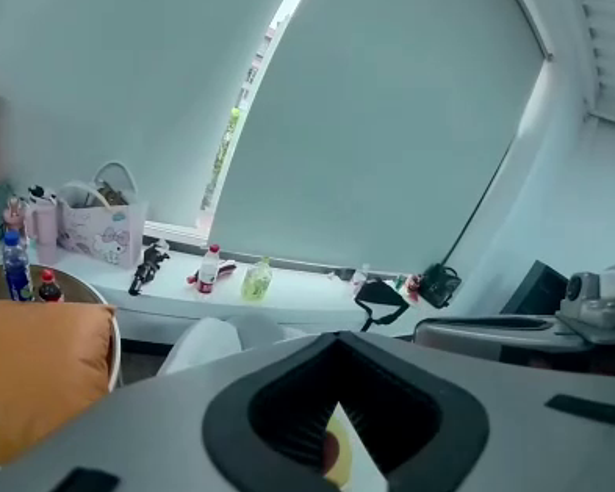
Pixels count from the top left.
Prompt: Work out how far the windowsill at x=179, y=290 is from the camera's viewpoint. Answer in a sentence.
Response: The camera is 855 millimetres from the windowsill at x=179, y=290.

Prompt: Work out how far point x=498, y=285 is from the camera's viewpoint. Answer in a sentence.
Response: The camera is 2080 millimetres from point x=498, y=285.

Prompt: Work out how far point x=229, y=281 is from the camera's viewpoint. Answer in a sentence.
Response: The camera is 1020 millimetres from point x=229, y=281.

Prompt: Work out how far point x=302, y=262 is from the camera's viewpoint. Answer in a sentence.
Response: The camera is 1185 millimetres from point x=302, y=262.

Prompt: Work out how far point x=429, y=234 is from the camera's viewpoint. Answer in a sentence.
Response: The camera is 1448 millimetres from point x=429, y=234.

